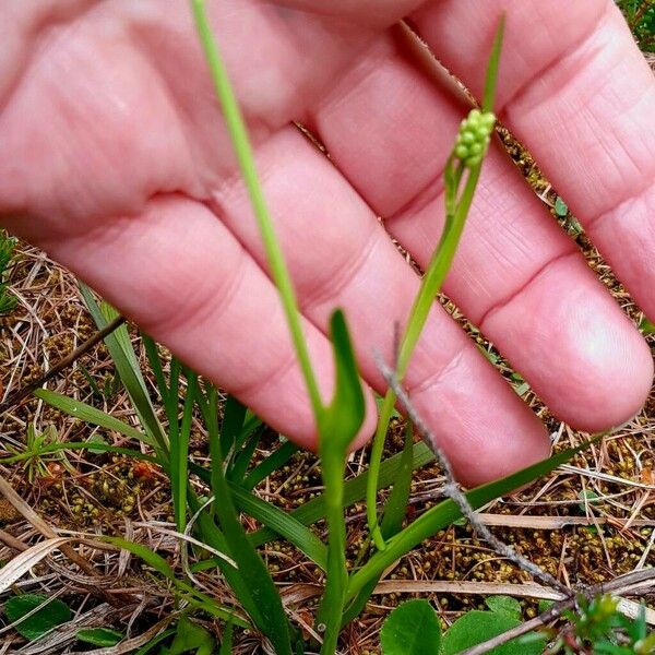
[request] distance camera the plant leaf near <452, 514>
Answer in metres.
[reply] The plant leaf near <452, 514> sits about 0.248 metres away.
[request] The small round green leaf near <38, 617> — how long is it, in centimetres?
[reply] It measures roughly 1.6 centimetres.
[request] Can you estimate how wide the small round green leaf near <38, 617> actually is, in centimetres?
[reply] Probably around 1.1 centimetres.
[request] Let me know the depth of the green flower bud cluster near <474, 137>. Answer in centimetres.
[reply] Looks like 21.4 centimetres.
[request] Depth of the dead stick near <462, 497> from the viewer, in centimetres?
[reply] I'd estimate 23.4 centimetres.
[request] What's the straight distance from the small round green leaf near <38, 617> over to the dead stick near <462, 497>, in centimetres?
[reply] 12.6 centimetres or so.
